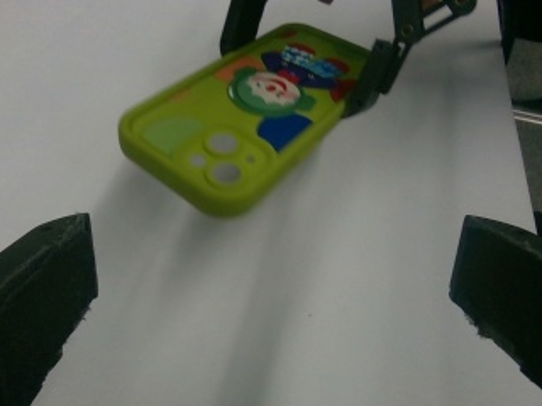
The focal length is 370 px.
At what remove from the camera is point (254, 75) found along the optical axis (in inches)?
7.77

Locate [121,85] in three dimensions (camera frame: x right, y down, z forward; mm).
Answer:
(-122, -96, 289)

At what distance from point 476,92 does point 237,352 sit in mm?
291

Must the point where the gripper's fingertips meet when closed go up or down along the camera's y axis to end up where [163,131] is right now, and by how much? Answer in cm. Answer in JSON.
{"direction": "up", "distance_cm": 4.0}

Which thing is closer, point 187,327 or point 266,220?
point 187,327

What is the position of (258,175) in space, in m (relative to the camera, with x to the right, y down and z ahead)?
(-0.006, -0.012, 0.154)

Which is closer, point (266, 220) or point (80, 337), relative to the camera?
point (80, 337)

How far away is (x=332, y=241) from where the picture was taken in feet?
0.76

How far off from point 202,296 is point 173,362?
0.04 metres

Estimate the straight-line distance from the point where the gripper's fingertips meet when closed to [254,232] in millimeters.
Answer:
115

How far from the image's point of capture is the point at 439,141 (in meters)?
0.29

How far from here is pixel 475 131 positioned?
0.30m

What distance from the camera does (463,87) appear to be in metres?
0.33

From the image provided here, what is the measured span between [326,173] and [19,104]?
23.9cm

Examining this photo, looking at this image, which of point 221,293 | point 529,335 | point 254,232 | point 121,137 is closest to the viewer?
point 529,335

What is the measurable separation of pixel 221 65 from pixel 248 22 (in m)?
0.03

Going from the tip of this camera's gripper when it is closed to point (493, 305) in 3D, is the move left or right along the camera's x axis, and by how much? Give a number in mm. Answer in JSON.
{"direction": "right", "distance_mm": 48}

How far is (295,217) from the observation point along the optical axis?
0.780 feet

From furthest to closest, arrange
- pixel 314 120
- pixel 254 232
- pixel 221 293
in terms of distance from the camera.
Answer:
pixel 254 232 > pixel 221 293 > pixel 314 120

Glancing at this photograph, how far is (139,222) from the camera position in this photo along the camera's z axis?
8.79 inches

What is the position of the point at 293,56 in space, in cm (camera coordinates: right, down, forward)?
(1.3, -8.5, 21.5)

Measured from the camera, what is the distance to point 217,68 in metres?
0.20

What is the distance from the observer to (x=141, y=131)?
0.16 meters

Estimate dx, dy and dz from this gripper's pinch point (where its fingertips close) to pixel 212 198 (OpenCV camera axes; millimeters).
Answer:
(-23, -9, 28)

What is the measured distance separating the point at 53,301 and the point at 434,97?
12.75 inches

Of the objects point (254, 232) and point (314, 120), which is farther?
point (254, 232)

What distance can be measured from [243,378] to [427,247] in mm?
137
